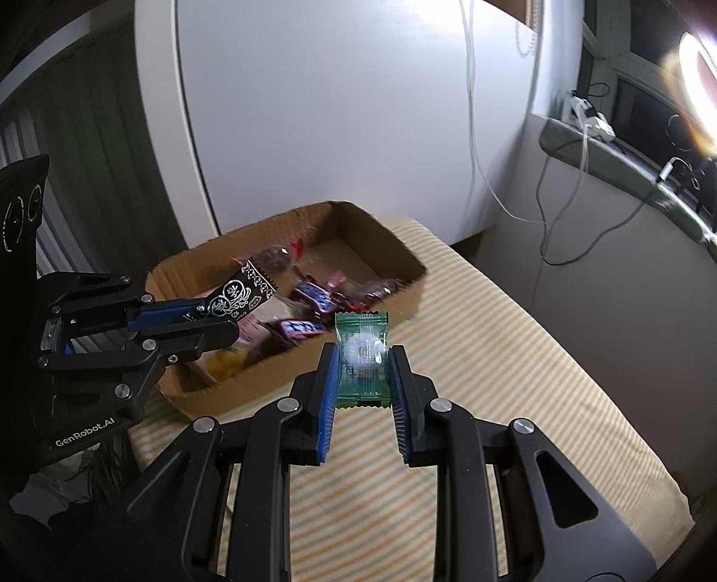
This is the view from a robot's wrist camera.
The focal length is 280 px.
Prompt: What is the true 3D distance from the spot at (516, 379) to the spot at (239, 66)? A rough figure will do.
Response: 41 centimeters.

Prompt: Between the spot at (512, 257) and the spot at (432, 397), what's the distance? A rough figure will do.
Response: 67 centimeters.

Prompt: At what distance from the camera does the spot at (495, 344) appear? A rough figure will do.
Response: 26 centimeters.

Prompt: What's the range from the camera to the spot at (516, 379)? A rough figure will do.
Response: 23 centimeters.

Prompt: How far away from the viewer does the spot at (239, 66) sit? A rough figure will do.
Response: 18 centimeters.

Prompt: Is the spot at (463, 402) located more distant from the camera compared to the spot at (512, 257)?
Response: Nope.

